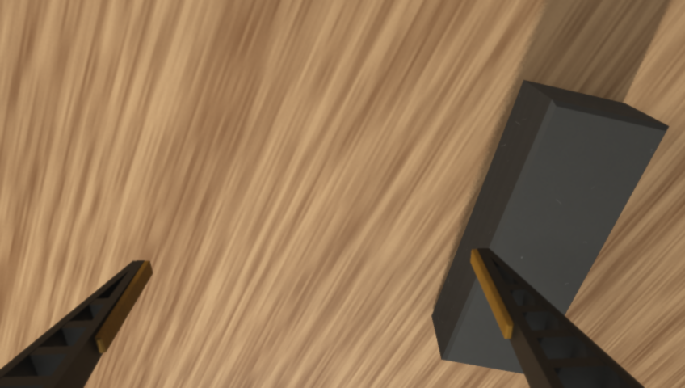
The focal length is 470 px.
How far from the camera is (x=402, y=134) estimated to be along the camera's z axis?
154 millimetres

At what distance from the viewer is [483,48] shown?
5.59 inches

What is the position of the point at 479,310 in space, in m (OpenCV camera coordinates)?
(0.045, 0.038, 0.154)

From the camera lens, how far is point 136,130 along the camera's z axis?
0.509ft

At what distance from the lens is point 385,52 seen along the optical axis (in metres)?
0.143

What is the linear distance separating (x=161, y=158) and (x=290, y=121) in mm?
46

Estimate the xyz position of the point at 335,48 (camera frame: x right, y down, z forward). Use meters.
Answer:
(-0.002, -0.044, 0.143)

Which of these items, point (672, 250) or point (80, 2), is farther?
point (672, 250)

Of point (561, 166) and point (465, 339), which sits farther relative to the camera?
point (465, 339)

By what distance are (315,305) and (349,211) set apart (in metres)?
0.045

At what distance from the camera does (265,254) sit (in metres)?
0.176

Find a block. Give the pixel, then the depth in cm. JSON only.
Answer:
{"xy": [544, 209], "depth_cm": 13.7}

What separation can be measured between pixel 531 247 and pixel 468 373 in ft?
0.277

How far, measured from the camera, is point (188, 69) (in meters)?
0.146

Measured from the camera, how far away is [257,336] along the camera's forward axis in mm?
194

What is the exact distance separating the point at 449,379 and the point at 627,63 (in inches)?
5.53

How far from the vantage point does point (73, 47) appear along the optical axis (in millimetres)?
144

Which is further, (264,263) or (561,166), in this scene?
(264,263)
